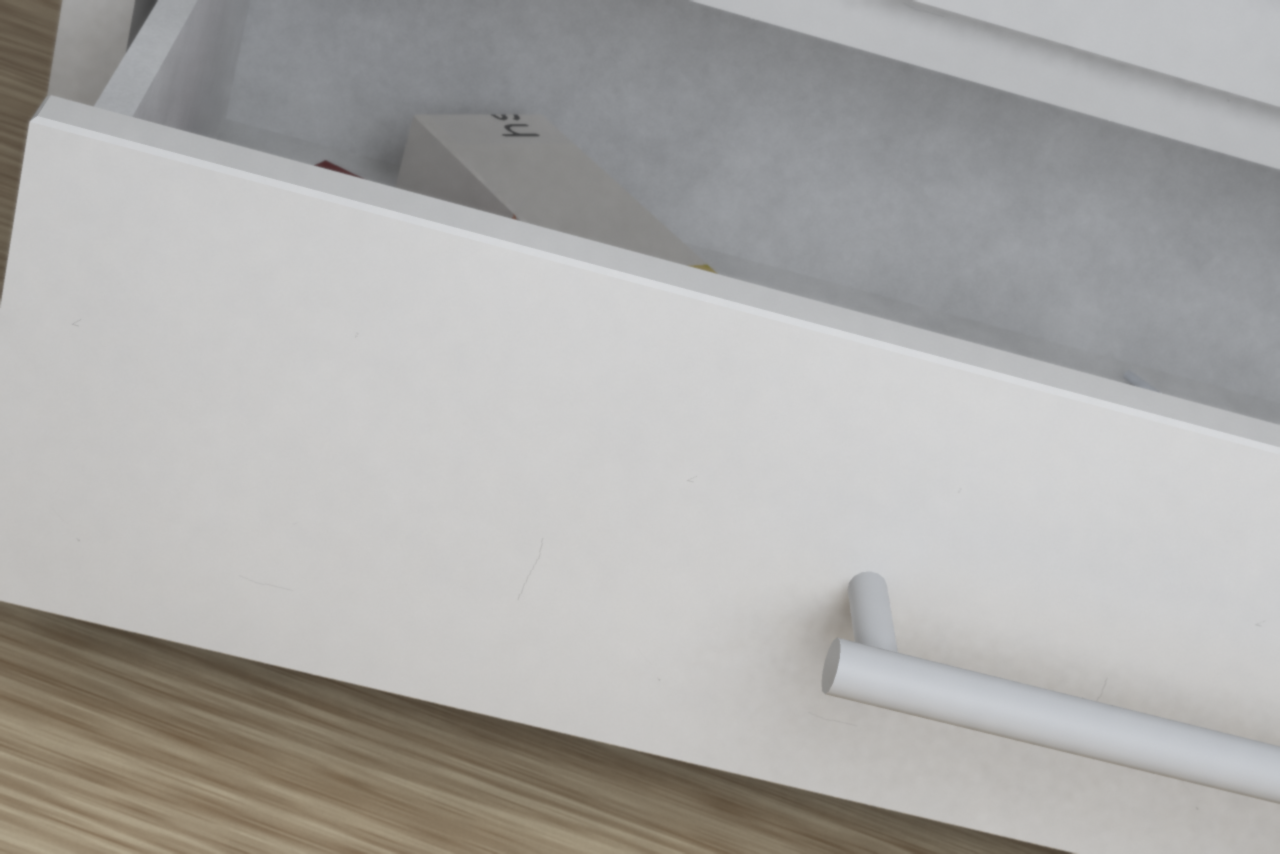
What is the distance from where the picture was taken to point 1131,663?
0.439 meters

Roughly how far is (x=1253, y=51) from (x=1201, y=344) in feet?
0.591

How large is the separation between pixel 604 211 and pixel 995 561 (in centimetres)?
19.7

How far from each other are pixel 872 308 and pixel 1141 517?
258 millimetres

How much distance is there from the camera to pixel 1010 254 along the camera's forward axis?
673mm

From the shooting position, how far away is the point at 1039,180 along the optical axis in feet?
2.166

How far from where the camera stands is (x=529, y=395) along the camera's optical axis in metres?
0.407

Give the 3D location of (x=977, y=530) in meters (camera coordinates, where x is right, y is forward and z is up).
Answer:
(0.067, 0.422, -0.021)

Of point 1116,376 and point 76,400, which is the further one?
point 1116,376

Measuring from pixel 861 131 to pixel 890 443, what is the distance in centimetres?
25.9

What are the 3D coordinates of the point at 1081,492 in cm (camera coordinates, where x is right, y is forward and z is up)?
(8.7, 41.7, -1.3)

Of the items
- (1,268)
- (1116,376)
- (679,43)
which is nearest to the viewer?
(1,268)

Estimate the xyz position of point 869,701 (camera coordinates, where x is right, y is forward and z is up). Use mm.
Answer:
(43, 400, -52)

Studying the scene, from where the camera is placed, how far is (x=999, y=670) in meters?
0.440

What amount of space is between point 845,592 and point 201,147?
0.154m

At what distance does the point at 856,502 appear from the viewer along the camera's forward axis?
419 mm

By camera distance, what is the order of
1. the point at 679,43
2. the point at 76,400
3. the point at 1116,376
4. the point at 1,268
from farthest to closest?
the point at 1116,376, the point at 679,43, the point at 1,268, the point at 76,400

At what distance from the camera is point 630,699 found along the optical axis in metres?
0.444

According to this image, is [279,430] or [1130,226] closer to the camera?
[279,430]

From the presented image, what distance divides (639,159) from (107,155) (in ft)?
0.963

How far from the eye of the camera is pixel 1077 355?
0.686 metres

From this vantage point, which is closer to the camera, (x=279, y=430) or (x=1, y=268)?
(x=279, y=430)

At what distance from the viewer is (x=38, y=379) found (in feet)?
1.333
